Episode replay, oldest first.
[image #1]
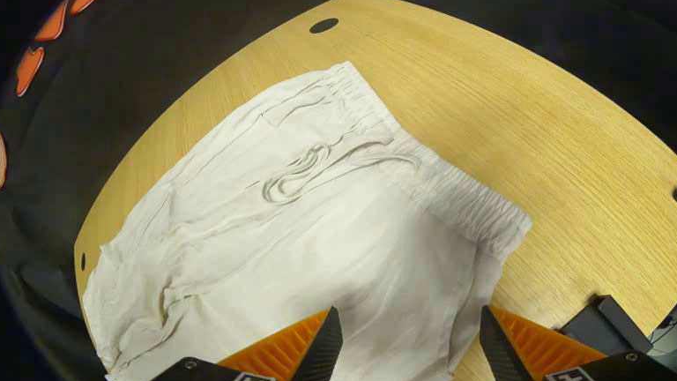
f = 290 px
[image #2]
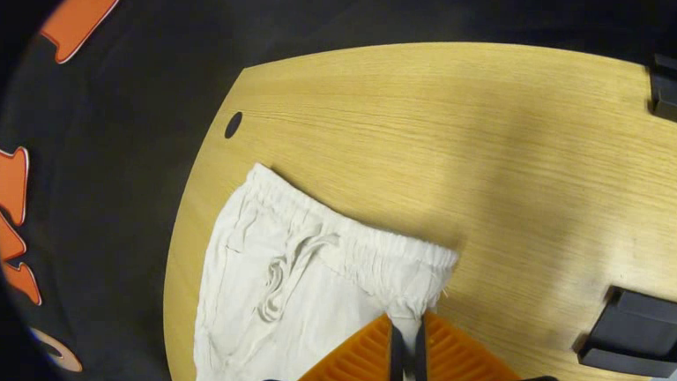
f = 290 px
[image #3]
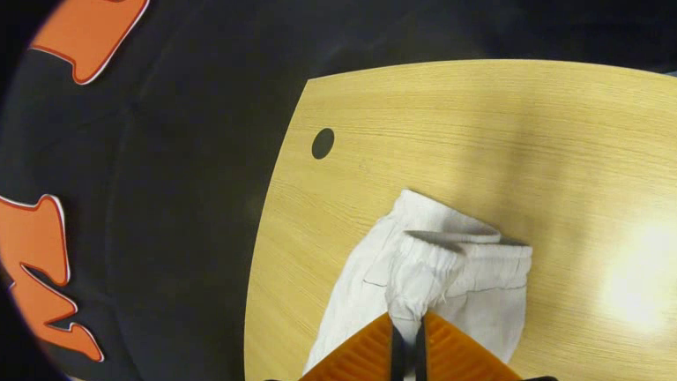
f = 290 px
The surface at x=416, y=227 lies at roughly 26 centimetres from the camera.
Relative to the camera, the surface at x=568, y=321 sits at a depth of 14 centimetres.
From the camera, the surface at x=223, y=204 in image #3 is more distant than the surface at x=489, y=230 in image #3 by 23 centimetres.
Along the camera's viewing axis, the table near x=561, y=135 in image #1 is 18 centimetres out.
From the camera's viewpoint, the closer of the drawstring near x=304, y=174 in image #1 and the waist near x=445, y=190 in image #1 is the waist.
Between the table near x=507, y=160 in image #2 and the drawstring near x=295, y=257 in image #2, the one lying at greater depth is the drawstring.
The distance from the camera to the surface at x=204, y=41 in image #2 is 42 centimetres.
